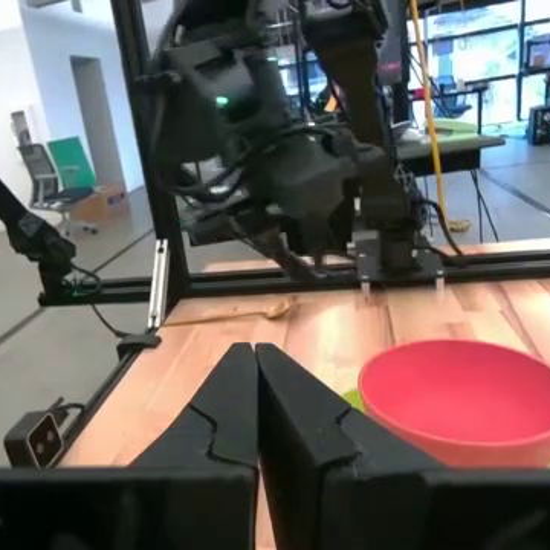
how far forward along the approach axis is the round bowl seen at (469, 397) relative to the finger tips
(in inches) 10.6 in forward.
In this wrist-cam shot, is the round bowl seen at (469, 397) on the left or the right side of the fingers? For the round bowl seen at (469, 397), it's right.
